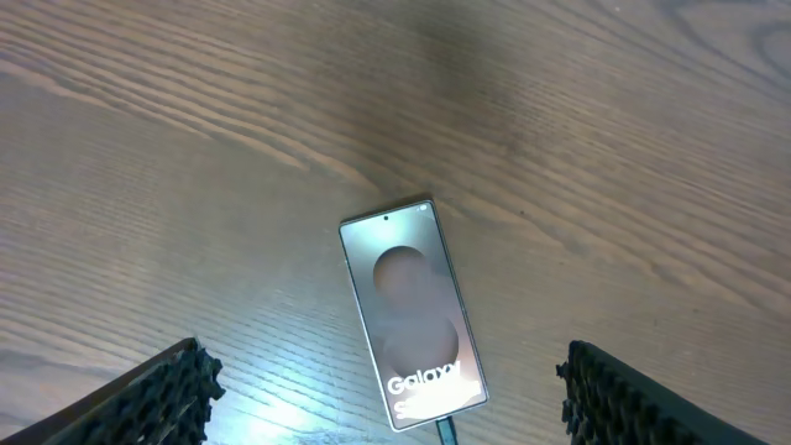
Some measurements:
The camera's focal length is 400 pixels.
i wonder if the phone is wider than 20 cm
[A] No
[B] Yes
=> [A]
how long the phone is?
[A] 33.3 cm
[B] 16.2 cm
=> [B]
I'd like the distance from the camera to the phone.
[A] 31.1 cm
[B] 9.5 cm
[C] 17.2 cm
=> [A]
